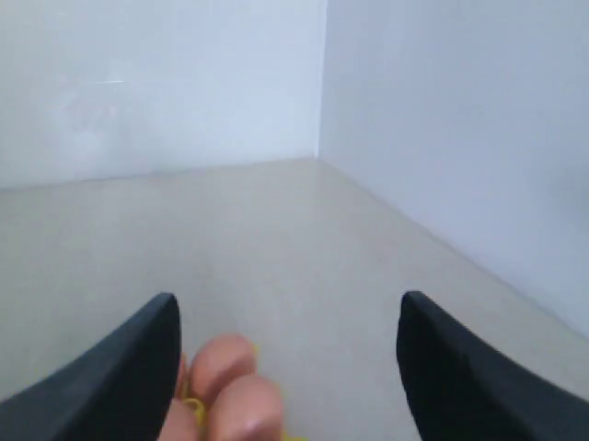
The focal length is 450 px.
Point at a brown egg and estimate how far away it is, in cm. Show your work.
Location: (246, 412)
Endpoints: (212, 407), (282, 407)
Size in pixels = 282 − 212 = 70 px
Actual size ≈ 4.0 cm
Depth = focal length × actual size / size in pixels = 450 × 4.0 / 70 = 25.7 cm
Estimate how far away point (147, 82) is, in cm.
74.2
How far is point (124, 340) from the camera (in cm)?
9.1
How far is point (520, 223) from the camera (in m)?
0.461
